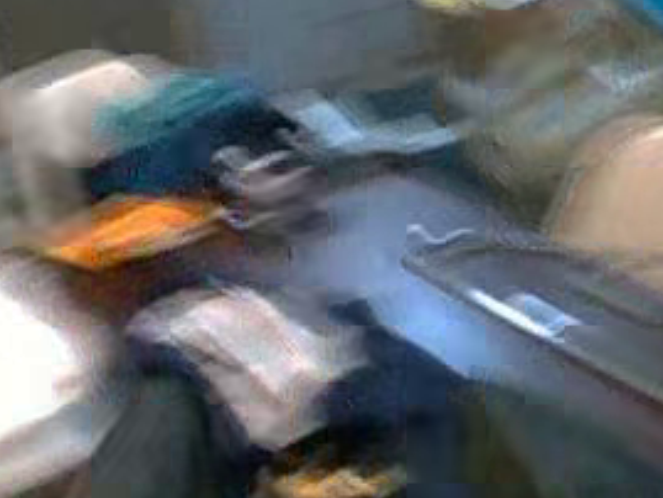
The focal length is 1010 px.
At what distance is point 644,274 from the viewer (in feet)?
2.137

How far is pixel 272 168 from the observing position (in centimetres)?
99.6

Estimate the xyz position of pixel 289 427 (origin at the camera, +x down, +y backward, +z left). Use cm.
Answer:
(8.4, -47.4, 2.0)

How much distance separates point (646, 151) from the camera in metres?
0.807

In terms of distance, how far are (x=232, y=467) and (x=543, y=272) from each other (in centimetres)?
29.0

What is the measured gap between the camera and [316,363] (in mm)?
510

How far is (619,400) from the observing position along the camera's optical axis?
0.523m

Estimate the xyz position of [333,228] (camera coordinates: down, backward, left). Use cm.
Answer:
(-1.7, -84.9, -0.1)

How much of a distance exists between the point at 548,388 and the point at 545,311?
0.087 meters

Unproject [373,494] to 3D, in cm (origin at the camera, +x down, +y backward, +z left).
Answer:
(10.6, -43.5, -1.8)

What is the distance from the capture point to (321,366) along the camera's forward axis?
50.7 cm

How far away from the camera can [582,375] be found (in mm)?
550

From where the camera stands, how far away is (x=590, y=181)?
2.758 feet

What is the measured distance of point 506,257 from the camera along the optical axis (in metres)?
0.713

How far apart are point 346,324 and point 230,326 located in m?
0.072
